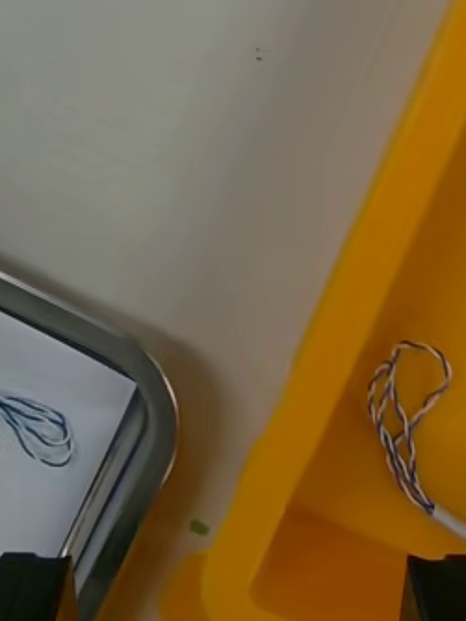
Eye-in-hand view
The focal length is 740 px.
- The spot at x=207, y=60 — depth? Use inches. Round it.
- Roughly 10 in from the viewpoint.
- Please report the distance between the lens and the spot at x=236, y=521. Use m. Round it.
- Maybe 0.24 m.
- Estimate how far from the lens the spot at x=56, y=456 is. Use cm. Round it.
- Roughly 31 cm from the viewpoint.
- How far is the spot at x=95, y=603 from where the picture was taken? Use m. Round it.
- That's 0.29 m.
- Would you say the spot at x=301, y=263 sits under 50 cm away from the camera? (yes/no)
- Yes.
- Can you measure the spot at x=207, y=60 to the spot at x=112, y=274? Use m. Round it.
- Somewhere around 0.09 m.
